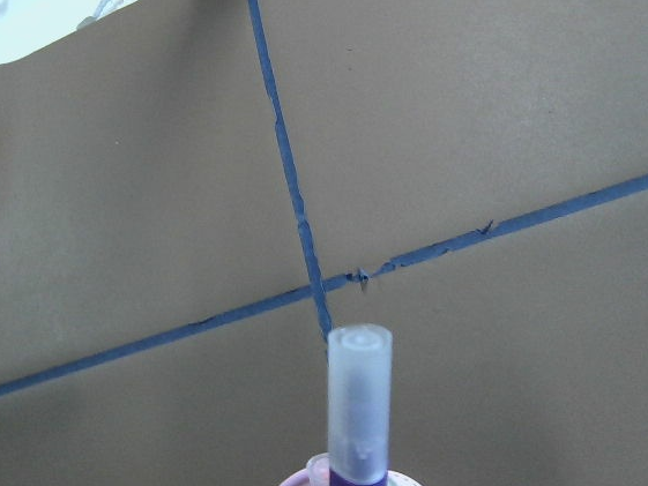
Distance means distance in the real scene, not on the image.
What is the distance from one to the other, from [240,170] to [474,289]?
225 mm

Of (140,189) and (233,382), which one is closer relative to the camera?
(233,382)

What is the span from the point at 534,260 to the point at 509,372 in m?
0.077

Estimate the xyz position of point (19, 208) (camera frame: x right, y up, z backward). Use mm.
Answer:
(-317, 36, -546)

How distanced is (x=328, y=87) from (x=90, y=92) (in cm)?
28.0

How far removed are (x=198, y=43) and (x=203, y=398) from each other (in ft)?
1.171

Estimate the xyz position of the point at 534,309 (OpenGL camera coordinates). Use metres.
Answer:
(0.137, -0.044, -0.352)

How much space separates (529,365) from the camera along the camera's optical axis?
34.1 centimetres

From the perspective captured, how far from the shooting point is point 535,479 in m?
0.318

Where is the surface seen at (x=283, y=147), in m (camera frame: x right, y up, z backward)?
(-0.035, 0.084, -0.464)

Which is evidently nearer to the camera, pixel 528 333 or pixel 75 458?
pixel 528 333

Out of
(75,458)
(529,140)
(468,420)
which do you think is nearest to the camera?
(468,420)

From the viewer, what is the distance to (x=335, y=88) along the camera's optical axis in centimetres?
46.8

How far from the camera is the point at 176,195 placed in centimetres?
48.4

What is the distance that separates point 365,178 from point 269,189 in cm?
8.4

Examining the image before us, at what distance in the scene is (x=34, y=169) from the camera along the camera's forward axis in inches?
22.04

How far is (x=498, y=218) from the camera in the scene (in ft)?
1.250

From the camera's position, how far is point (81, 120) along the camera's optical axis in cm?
56.3

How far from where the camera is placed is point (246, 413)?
0.389 metres

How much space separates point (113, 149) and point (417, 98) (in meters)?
0.304

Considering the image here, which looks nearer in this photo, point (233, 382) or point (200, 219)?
point (233, 382)

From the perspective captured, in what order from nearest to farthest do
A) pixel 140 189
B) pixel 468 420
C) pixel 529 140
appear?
pixel 468 420
pixel 529 140
pixel 140 189

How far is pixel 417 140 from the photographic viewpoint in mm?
424
